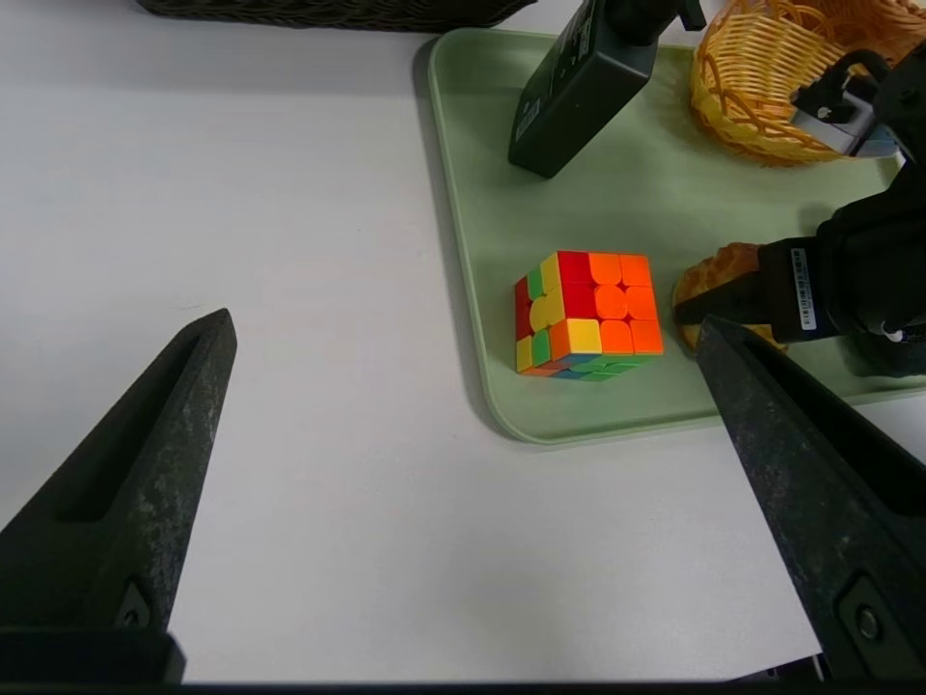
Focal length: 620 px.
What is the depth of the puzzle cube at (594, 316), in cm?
32.5
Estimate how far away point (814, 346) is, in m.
0.42
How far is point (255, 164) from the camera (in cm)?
34.7
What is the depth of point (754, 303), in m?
0.32
